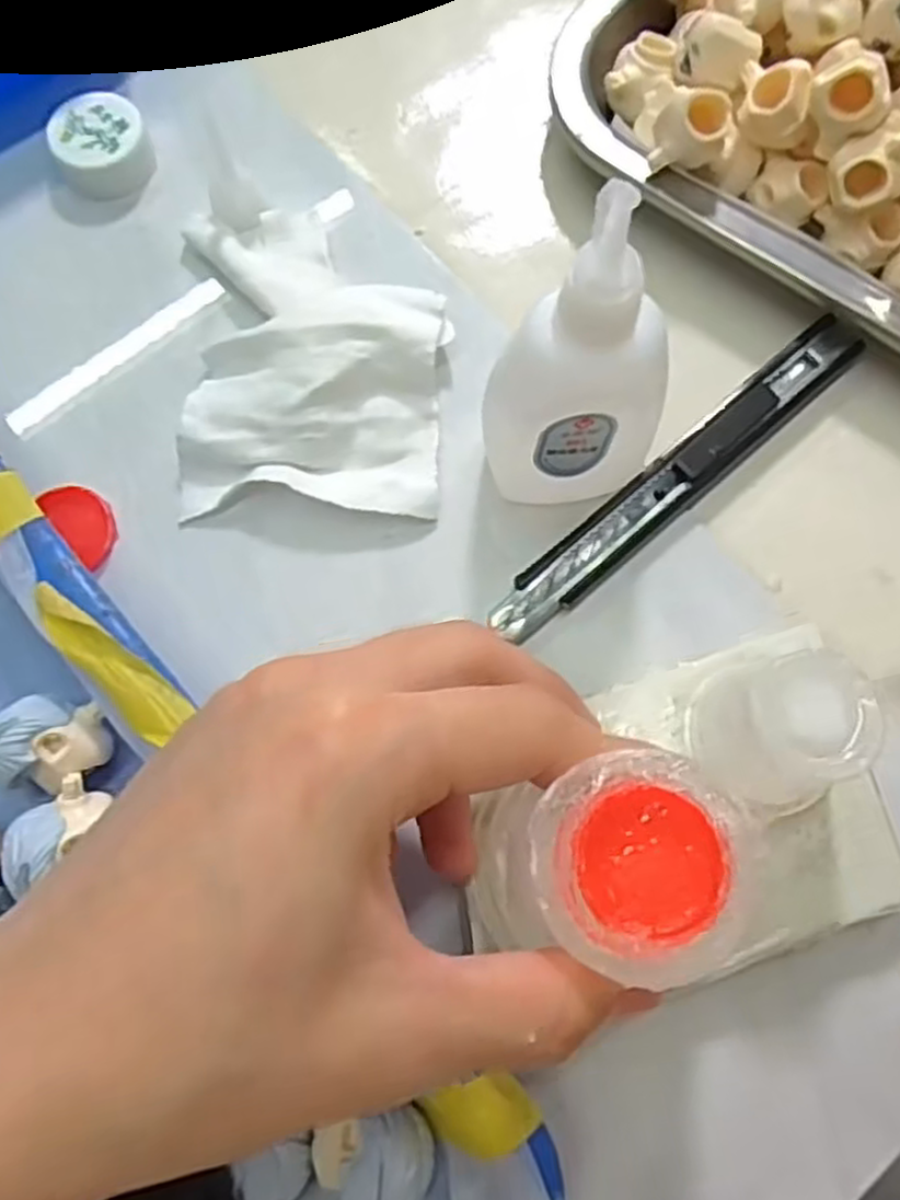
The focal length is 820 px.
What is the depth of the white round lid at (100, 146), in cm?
25.7
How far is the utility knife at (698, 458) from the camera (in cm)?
22.8
